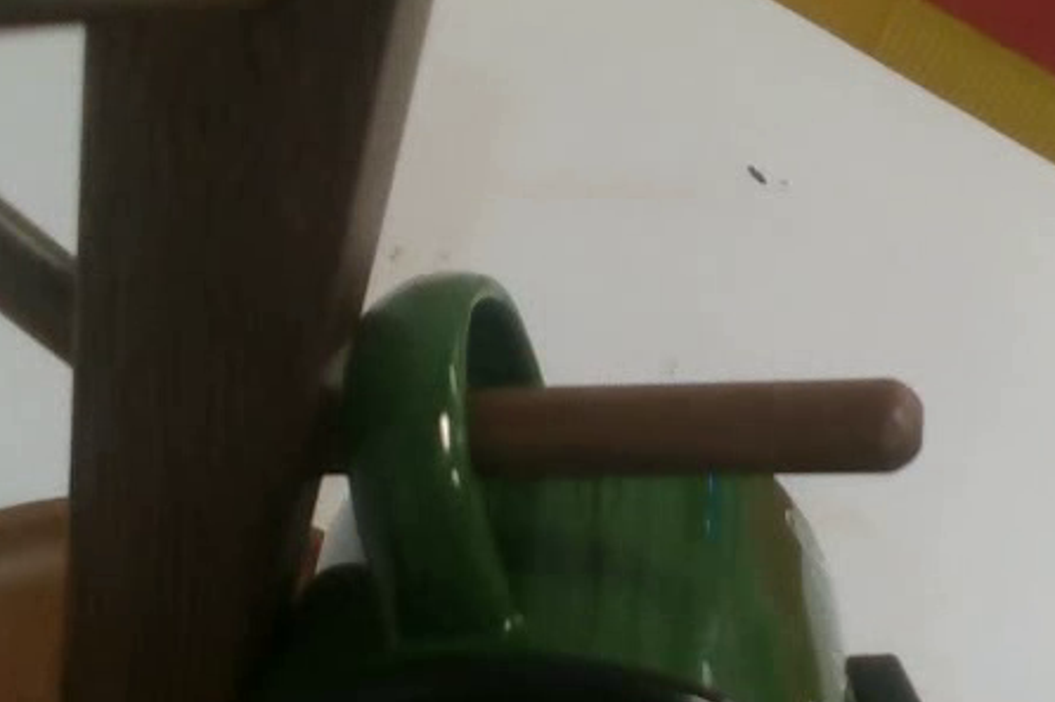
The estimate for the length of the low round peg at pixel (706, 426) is 4.5 centimetres.
